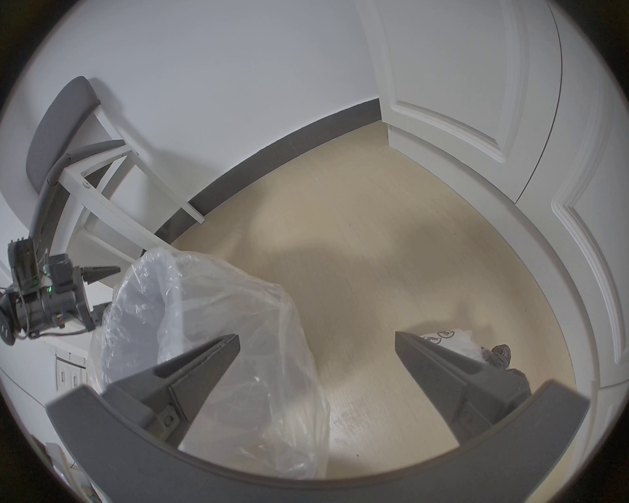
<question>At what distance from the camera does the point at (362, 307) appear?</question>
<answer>Looking through the camera, the point at (362, 307) is about 0.272 m away.</answer>
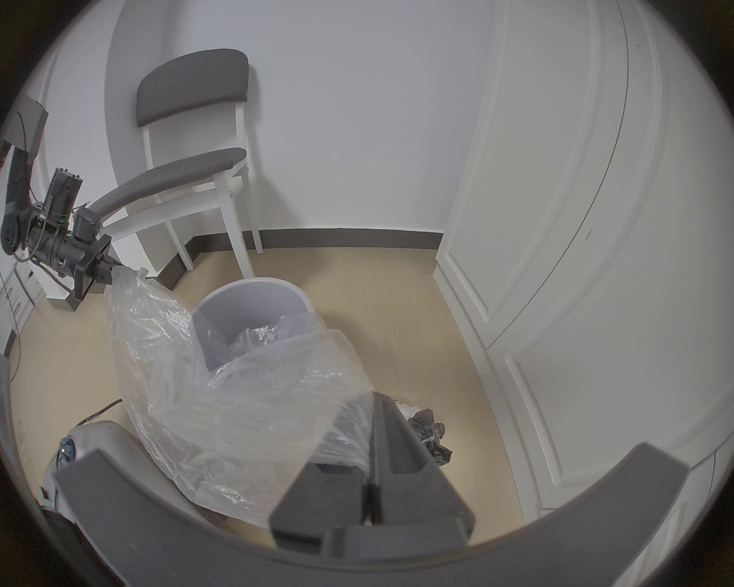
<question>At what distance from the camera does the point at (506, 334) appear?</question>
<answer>Looking through the camera, the point at (506, 334) is about 0.381 m away.</answer>
